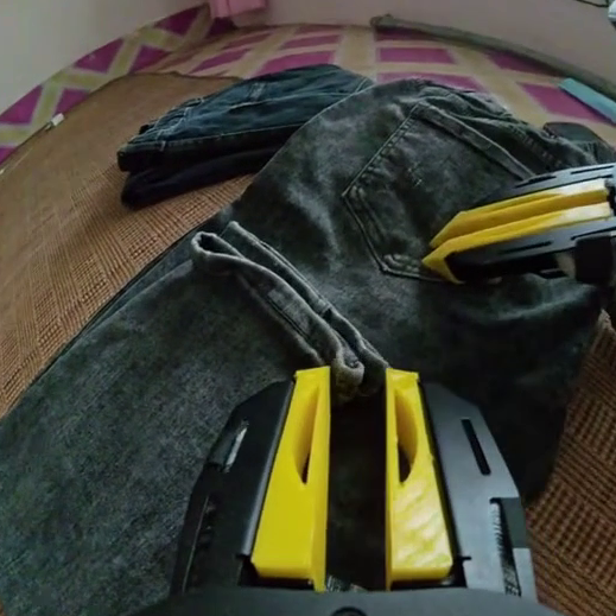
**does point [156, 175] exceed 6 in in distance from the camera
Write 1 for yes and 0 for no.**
1

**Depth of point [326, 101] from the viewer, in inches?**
15.3 in.

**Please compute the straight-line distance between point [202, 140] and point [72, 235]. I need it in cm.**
22.4 cm.

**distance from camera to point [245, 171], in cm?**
36.2 cm.

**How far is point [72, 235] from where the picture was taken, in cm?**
41.2 cm.

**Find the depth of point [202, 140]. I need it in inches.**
14.3 in.

